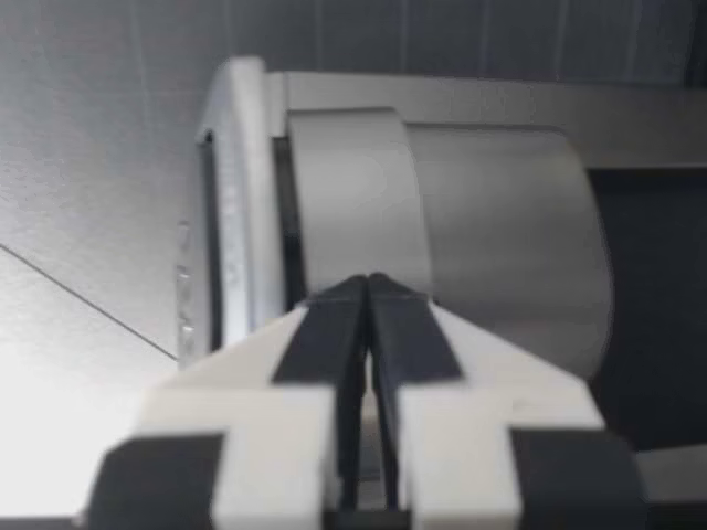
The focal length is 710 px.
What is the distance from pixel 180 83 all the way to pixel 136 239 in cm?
10.6

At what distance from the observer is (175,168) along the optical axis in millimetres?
420

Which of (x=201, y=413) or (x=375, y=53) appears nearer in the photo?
(x=201, y=413)

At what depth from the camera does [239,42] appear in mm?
384

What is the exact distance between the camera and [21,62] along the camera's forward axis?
377 mm

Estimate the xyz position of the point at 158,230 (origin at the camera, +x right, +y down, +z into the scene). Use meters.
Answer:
(-0.136, -0.019, 0.440)

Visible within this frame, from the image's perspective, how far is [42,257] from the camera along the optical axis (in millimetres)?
439

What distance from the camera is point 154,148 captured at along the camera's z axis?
410 mm

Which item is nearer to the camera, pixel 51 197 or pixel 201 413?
pixel 201 413

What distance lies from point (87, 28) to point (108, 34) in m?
0.011

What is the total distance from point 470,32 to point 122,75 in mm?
200

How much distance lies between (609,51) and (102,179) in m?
0.323

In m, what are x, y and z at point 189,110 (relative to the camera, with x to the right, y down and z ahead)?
(-0.106, -0.086, 0.402)

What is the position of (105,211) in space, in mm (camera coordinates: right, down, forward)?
(-164, -30, 427)

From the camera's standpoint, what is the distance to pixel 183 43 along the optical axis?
379 mm

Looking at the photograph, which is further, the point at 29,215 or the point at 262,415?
the point at 29,215

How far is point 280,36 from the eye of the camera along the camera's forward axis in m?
0.389

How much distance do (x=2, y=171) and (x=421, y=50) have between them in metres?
0.255

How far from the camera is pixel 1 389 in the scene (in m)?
0.493

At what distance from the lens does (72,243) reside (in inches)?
17.11

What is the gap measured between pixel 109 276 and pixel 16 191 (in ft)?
0.246
